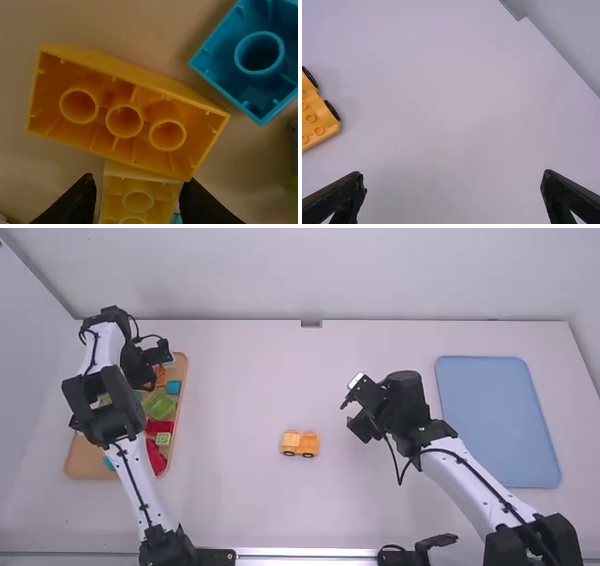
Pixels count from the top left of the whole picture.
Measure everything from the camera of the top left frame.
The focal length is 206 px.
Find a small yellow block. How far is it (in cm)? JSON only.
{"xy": [113, 213], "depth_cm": 8.9}
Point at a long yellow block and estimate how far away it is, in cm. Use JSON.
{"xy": [120, 70], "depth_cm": 6.7}
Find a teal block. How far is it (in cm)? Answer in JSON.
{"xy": [224, 45], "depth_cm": 7.2}
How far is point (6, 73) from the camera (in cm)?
8.7
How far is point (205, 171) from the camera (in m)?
0.108
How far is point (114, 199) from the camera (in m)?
0.089
